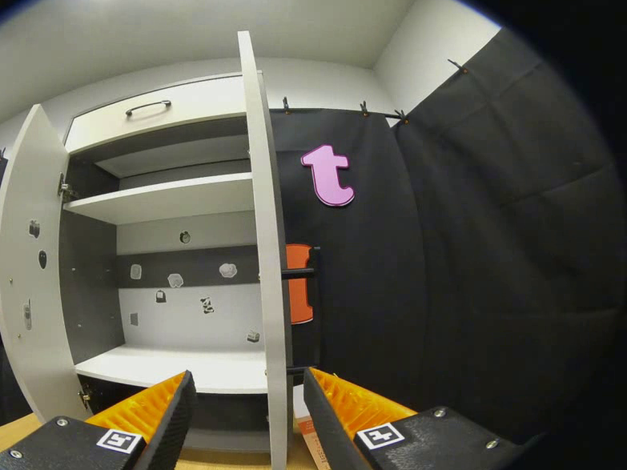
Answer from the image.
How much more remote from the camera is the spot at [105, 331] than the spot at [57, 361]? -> 22.5 cm
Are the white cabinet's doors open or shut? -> The cabinet's doors are open.
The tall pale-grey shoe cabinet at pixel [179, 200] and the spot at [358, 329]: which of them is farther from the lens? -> the spot at [358, 329]
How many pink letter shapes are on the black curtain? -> There is one pink letter shape.
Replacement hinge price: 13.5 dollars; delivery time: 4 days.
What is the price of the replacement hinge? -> 13.5 dollars
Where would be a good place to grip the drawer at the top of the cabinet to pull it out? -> By its dark handle
